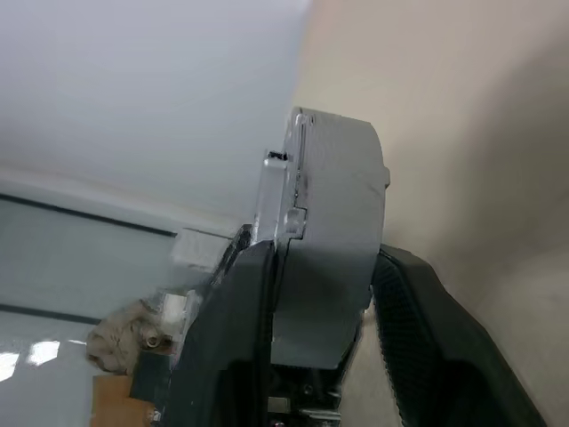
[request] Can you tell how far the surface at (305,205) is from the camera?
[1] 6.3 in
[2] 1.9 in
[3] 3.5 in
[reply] 3
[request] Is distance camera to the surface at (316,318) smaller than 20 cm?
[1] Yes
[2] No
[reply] 1
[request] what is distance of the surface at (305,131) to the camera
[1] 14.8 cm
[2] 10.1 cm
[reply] 2
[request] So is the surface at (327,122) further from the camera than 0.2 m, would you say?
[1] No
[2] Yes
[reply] 1
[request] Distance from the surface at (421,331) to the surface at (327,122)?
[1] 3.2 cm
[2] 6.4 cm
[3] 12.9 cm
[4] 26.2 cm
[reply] 2
